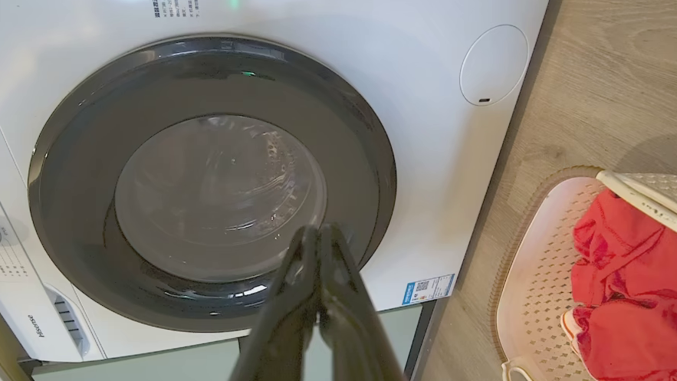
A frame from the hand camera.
When pixel x=167, y=133 and pixel x=175, y=245 are compared by distance to the camera, the closer is pixel x=167, y=133.
Weighing pixel x=291, y=23 against pixel x=485, y=367 for camera distance, the nearer is pixel x=291, y=23.
Pixel x=296, y=156 appears at a camera distance of 53.9 centimeters.
From the camera's viewpoint, the closer of pixel x=414, y=347 and pixel x=232, y=3 is pixel x=232, y=3.
distance from pixel x=232, y=3 to pixel x=167, y=133 is roughly 17.7 centimeters
The actual distance between pixel x=175, y=245 and pixel x=291, y=23 is close to 36.5 centimeters.
